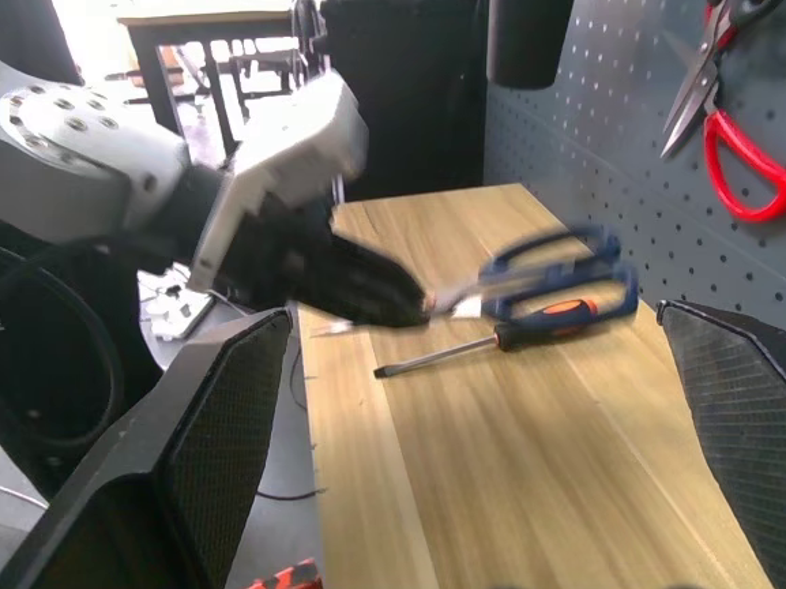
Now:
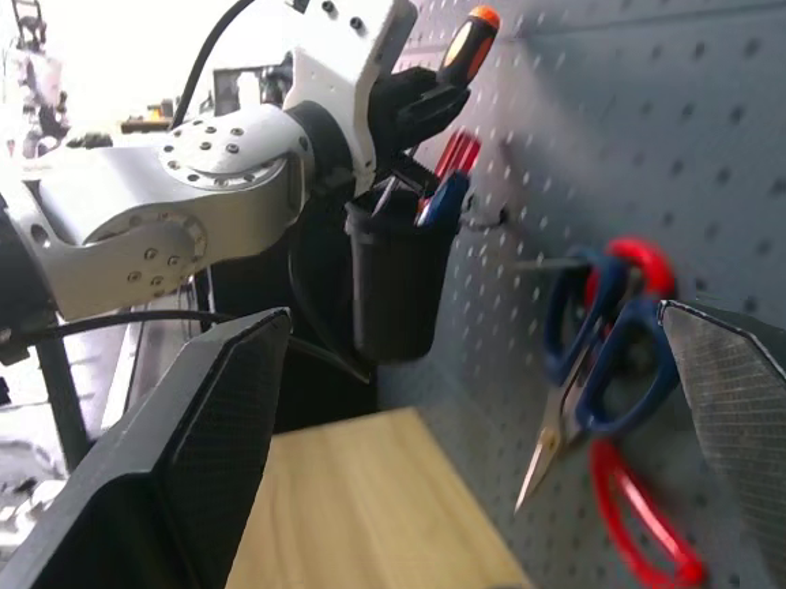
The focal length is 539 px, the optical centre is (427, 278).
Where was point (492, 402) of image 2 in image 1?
[605, 137]
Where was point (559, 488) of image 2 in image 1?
[666, 186]
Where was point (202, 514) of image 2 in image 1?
on the gripper
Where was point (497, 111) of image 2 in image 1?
out of view
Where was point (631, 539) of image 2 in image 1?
[733, 192]
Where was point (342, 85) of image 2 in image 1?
out of view
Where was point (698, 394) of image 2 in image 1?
on the gripper
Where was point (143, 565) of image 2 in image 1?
on the gripper
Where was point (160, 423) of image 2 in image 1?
on the gripper
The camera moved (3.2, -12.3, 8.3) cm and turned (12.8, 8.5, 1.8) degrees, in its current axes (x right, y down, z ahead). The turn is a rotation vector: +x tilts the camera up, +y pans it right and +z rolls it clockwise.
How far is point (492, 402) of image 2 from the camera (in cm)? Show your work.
Match in image 1: (605, 137)
Lens distortion: small
Corrected for the turn = (605, 137) rotated by (-12.8, -8.5, -1.8) degrees = (513, 259)
Parallax in y = 259 - 402 = -143 px
Pixels from centre = 259 - 278 = -19 px
Depth = (focal length · move down - pixels from centre · move ahead) / parallax = (539 · (-12.3) - (-19) · 8.3) / (-143) = (-6629.7 - (-157.7)) / (-143) = -6472 / (-143) = 45.3 cm
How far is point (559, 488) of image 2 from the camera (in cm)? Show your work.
Match in image 1: (666, 186)
Lens distortion: small
Corrected for the turn = (666, 186) rotated by (-12.8, -8.5, -1.8) degrees = (572, 303)
Parallax in y = 303 - 488 = -185 px
Pixels from centre = 303 - 278 = 25 px
Depth = (focal length · move down - pixels from centre · move ahead) / parallax = (539 · (-12.3) - 25 · 8.3) / (-185) = (-6629.7 - 207.5) / (-185) = -6837.2 / (-185) = 37.0 cm
